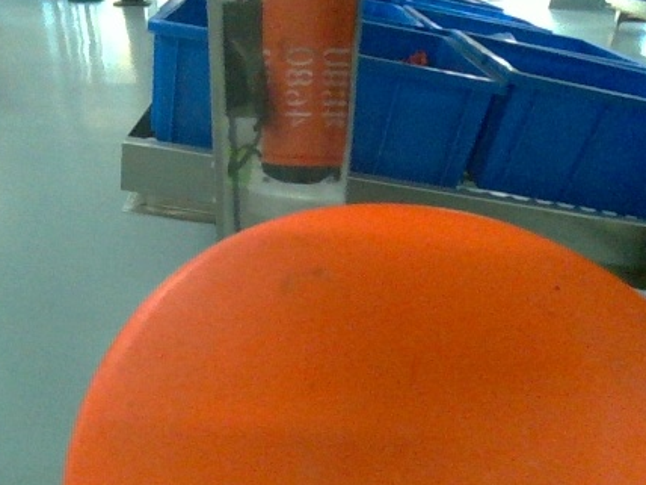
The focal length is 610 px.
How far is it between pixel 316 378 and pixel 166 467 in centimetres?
2.0

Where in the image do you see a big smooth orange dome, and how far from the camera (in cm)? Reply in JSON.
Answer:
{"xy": [406, 425], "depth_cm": 6.9}

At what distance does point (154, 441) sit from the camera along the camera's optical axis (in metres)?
0.07

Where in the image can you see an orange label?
(304, 71)

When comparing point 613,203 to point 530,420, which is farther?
point 613,203

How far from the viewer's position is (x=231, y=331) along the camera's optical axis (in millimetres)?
75

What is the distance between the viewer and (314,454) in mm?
67

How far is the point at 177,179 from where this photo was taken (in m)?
0.83

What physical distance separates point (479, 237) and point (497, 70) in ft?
2.81

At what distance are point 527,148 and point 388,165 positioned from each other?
0.658ft

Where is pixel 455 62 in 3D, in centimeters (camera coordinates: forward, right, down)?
(103.8, 21.6, -29.7)

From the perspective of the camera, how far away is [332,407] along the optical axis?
0.229 ft

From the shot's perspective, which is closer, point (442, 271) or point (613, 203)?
point (442, 271)

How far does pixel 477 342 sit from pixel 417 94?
0.80 metres

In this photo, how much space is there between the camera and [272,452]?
6.7 centimetres

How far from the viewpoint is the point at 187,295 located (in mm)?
80

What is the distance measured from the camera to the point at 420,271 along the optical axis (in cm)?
8.2

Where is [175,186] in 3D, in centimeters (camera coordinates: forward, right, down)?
(83.0, -20.4, -7.7)
